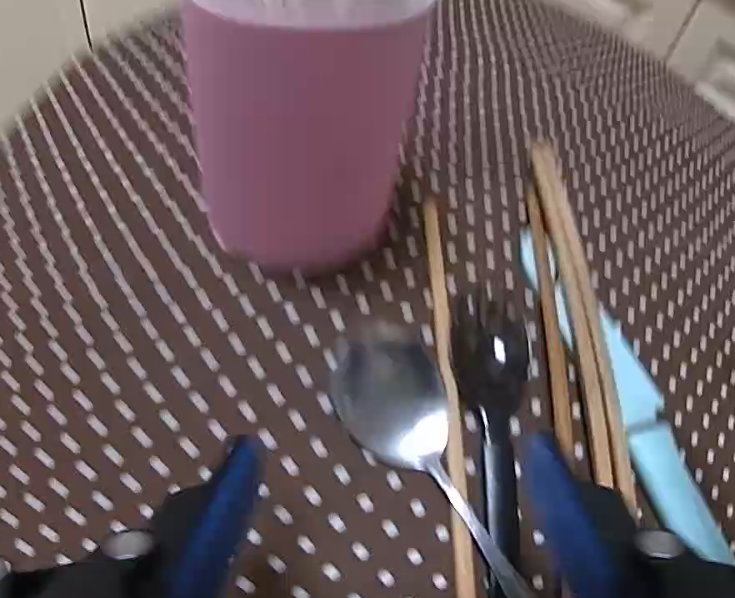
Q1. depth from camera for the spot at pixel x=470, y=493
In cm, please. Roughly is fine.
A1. About 17 cm.

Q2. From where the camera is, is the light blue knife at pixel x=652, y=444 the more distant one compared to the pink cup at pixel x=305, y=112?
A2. Yep.

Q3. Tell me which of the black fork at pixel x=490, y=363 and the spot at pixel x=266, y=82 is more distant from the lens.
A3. Probably the black fork at pixel x=490, y=363.

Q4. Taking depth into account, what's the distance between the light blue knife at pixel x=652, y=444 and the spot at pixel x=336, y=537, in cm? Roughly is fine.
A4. Roughly 13 cm.

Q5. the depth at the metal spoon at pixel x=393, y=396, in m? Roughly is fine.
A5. Somewhere near 0.17 m.

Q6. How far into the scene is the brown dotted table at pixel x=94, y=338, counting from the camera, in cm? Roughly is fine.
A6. The depth is 18 cm.

